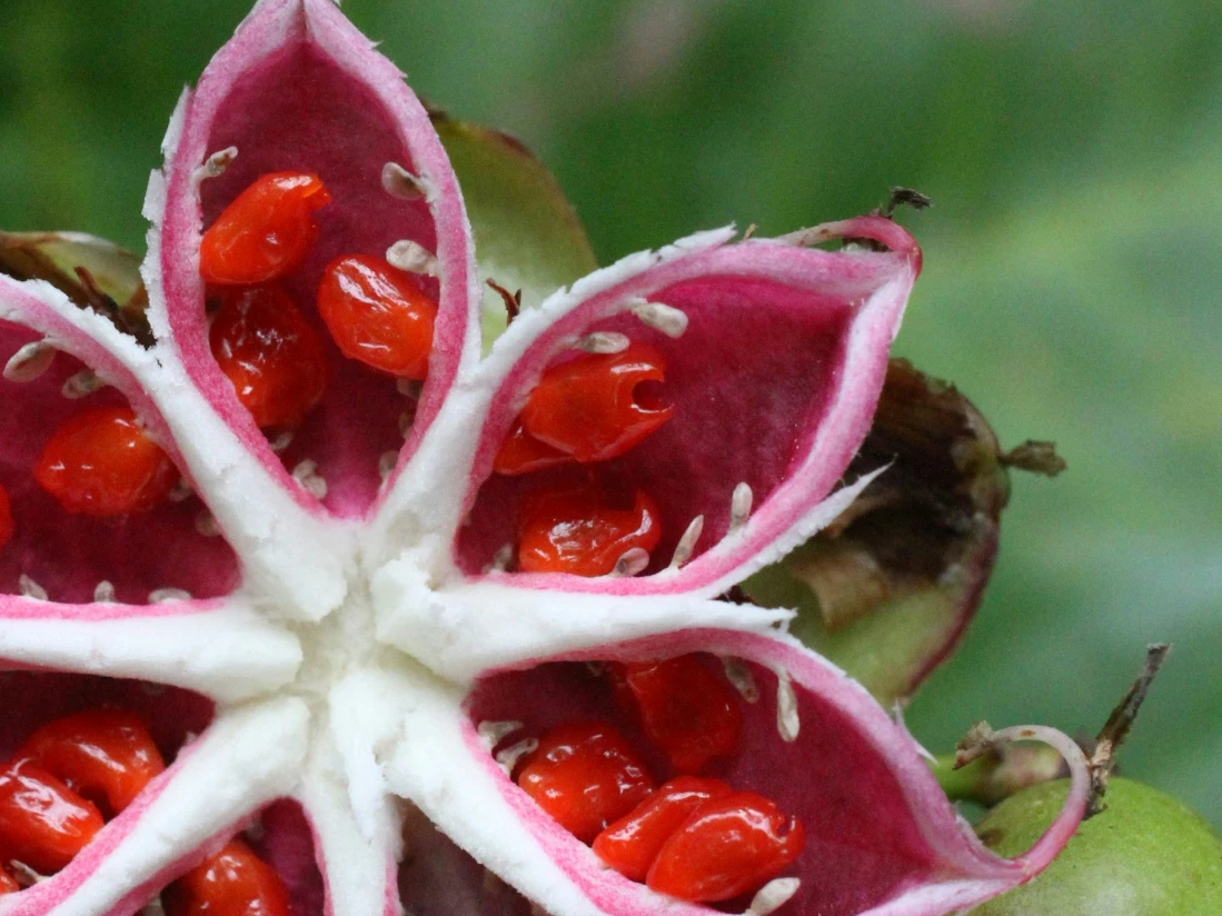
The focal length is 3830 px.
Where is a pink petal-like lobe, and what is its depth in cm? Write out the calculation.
Location: (813, 780)
Endpoints: (468, 713), (1032, 875)
Size in pixels = √((1032 - 468)² + (875 - 713)²) = 587 px
Real size ≈ 2.0 cm
Depth = focal length · real size / size in pixels = 3830 · 2.0 / 587 = 13.0 cm
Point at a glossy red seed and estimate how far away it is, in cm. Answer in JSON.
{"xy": [726, 852], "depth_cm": 13.1}
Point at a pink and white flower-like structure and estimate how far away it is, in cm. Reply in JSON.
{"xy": [329, 670], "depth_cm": 14.0}
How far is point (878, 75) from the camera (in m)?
0.208
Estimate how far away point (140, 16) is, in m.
0.188
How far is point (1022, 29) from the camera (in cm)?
20.8
